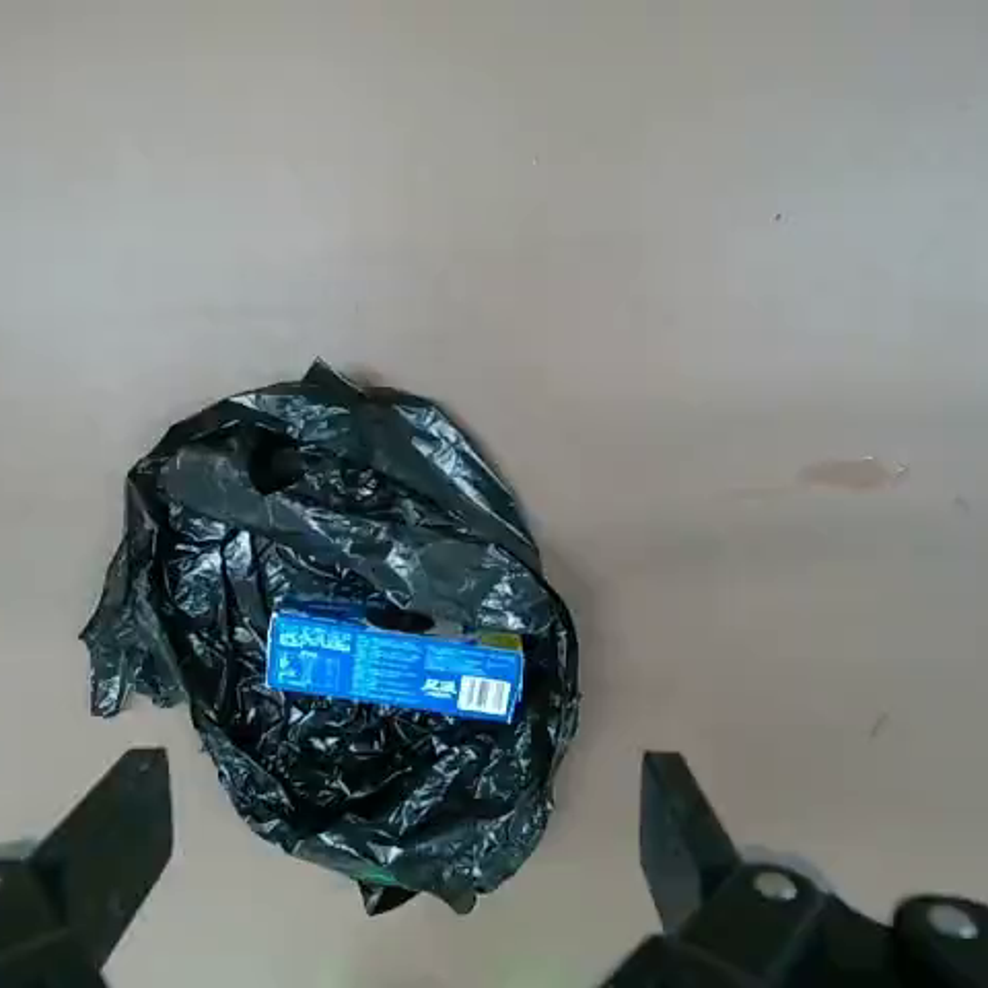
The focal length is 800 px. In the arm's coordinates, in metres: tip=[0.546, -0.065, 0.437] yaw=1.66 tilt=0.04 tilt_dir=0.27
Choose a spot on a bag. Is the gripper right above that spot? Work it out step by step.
Bag: at (346, 556)
Spot straight below the gripper: (444, 488)
Gap right in the image ≈ -0.062 m
Gap up in the image ≈ -0.041 m
Image right, in the arm's axes = (cos(yaw), sin(yaw)) = (cos(1.66), sin(1.66)) = (-0.089, 0.996)
Image up, in the arm's axes = (-sin(yaw), cos(yaw)) = (-0.996, -0.089)
Move = gap right × image right + gap up × image up = -0.062 × (-0.089, 0.996) + (-0.041) × (-0.996, -0.089) = (0.046, -0.058) m
New position = tip + move = (0.546, -0.065) + (0.046, -0.058) = (0.592, -0.123) m
Length of the move = √(0.046² + (-0.058)²) = 0.074 m
Lined up (within 0.02 m)? 0.074 ≥ 0.02, so no
